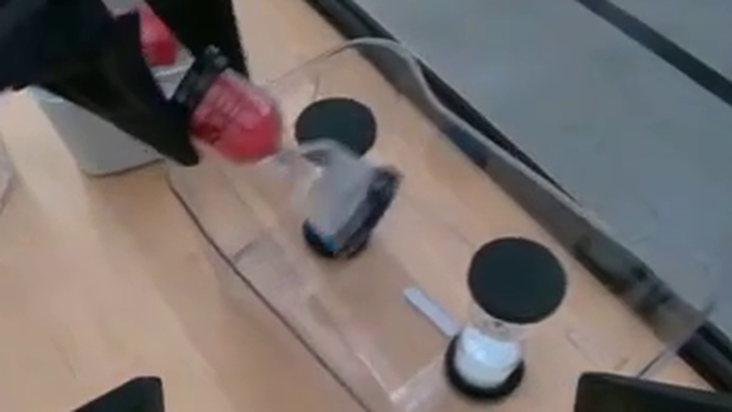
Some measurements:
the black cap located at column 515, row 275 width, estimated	0.045 meters
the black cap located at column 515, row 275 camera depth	0.328 meters
